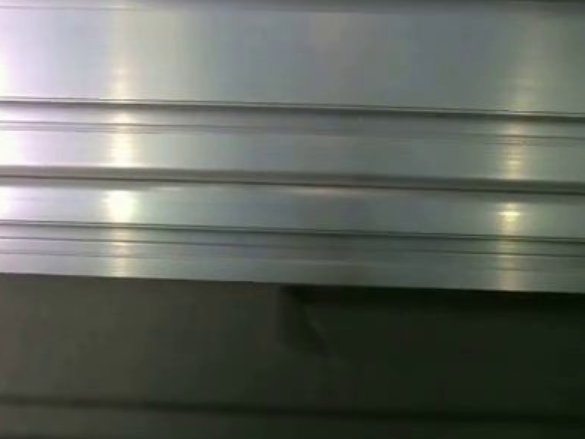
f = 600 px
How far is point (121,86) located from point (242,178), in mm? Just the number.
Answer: 53
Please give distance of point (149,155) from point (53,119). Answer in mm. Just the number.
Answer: 37
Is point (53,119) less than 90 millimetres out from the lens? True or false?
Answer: false
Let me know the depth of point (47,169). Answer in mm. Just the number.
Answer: 217
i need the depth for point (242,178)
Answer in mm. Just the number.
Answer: 217
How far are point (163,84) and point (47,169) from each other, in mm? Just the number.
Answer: 54
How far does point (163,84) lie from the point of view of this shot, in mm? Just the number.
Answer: 208
